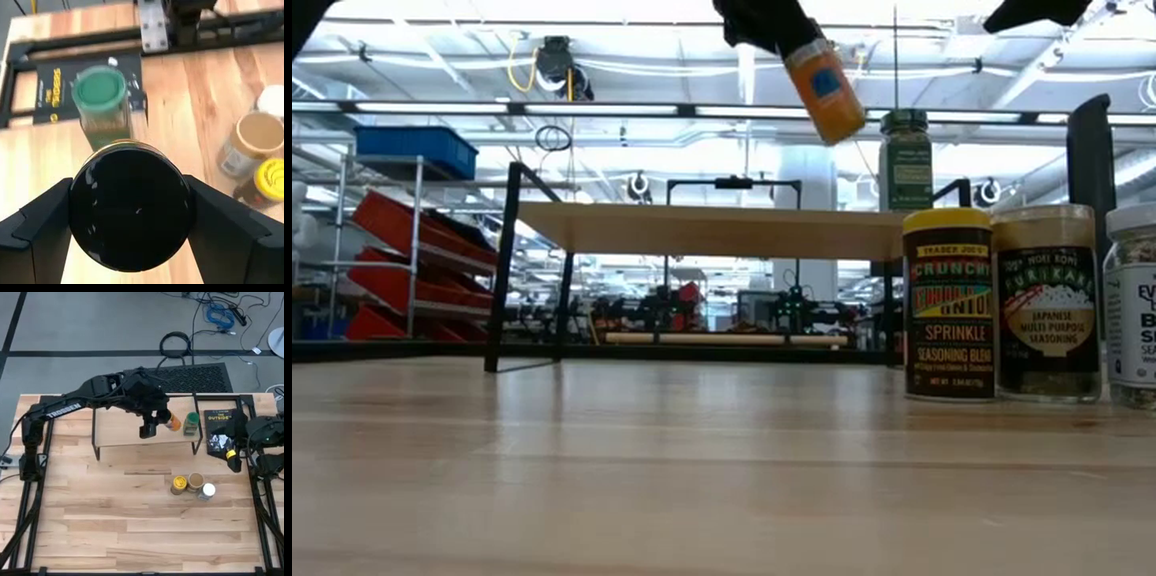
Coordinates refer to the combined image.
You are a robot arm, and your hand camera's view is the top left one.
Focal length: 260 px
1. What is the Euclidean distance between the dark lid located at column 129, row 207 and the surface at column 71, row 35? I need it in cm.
55.8 centimeters
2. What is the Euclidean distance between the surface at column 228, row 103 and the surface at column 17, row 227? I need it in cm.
47.5 centimeters
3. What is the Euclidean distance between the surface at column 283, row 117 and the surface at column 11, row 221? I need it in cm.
37.3 centimeters
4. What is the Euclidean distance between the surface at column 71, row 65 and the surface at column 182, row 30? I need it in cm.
22.3 centimeters
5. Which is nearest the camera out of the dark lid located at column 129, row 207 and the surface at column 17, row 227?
The surface at column 17, row 227
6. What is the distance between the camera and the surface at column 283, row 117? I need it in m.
0.361 meters
